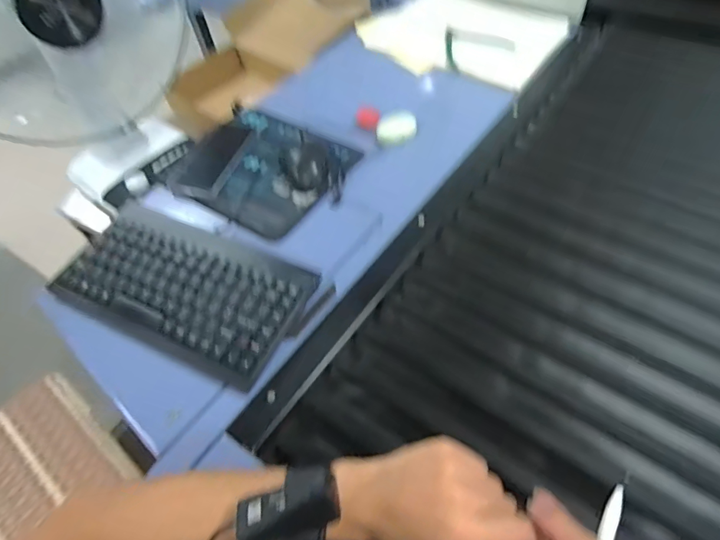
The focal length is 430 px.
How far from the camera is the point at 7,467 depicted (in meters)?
0.692

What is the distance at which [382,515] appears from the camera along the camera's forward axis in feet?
0.997

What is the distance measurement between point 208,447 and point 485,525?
0.844ft

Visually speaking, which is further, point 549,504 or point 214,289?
point 214,289

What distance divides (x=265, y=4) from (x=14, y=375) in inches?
45.51

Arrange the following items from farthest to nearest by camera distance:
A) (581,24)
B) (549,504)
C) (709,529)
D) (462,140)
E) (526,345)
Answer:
(581,24)
(462,140)
(526,345)
(709,529)
(549,504)

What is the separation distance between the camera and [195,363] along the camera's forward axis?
1.451 ft

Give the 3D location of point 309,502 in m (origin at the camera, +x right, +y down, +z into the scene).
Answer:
(-0.032, 0.152, 0.284)

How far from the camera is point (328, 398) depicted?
1.425ft

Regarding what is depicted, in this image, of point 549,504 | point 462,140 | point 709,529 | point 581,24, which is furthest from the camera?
point 581,24

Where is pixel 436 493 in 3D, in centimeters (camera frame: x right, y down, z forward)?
(5.2, 14.9, 28.8)

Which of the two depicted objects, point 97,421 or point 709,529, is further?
point 97,421

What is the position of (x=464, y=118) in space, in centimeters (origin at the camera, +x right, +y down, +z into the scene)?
(16.5, -23.8, 67.4)

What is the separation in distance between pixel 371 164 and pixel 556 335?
33.7cm

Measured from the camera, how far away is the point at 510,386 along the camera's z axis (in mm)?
443

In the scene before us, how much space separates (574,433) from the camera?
15.87 inches

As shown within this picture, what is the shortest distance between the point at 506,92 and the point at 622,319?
1.365 feet

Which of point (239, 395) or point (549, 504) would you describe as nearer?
point (549, 504)

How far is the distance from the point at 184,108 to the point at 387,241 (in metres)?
0.982

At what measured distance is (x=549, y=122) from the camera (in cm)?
67.7

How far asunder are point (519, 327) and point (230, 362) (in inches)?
12.27

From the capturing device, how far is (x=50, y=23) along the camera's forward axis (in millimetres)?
676

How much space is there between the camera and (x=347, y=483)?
33.0cm
